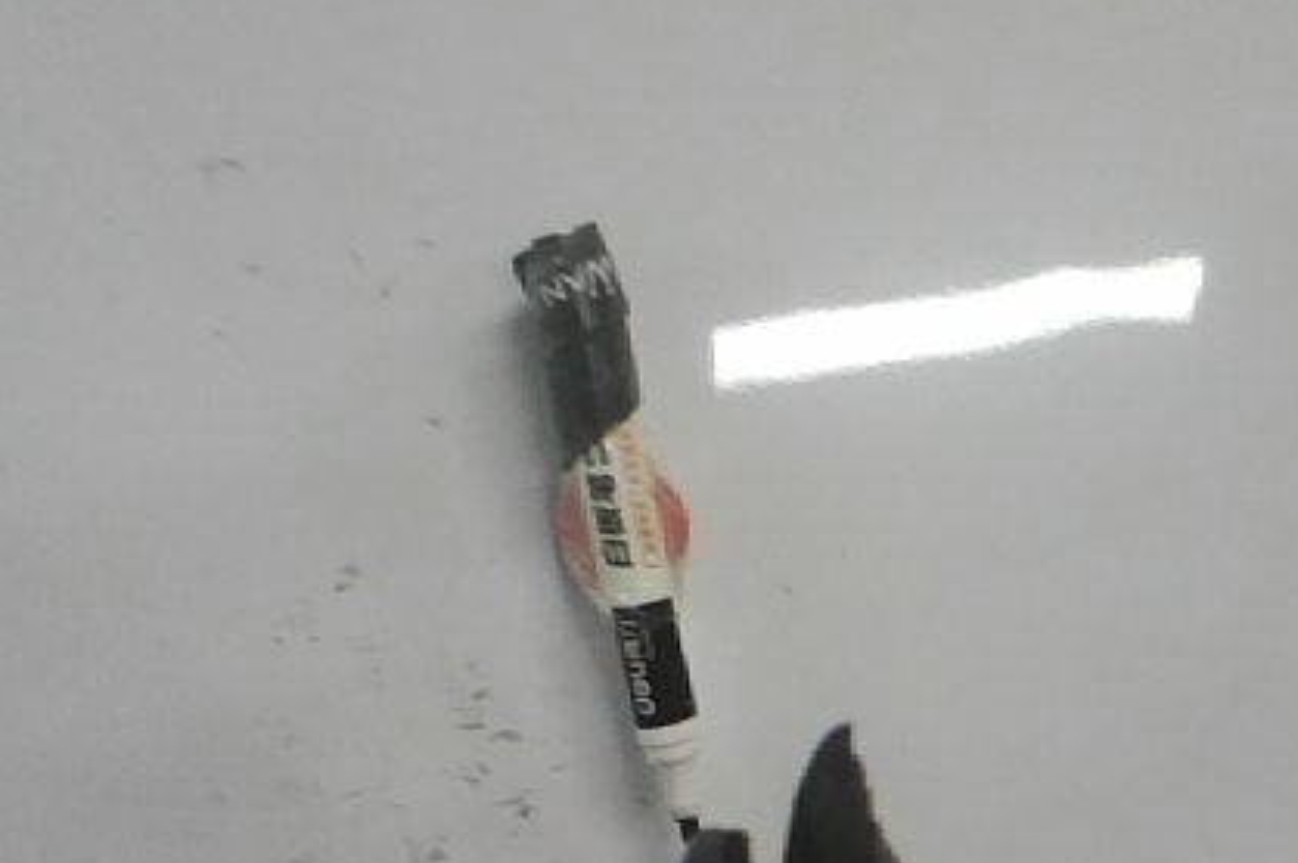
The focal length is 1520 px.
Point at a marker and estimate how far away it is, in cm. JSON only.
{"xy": [622, 519], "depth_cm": 32.8}
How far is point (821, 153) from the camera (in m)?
0.35
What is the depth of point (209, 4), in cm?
33.0
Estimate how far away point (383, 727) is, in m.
0.35
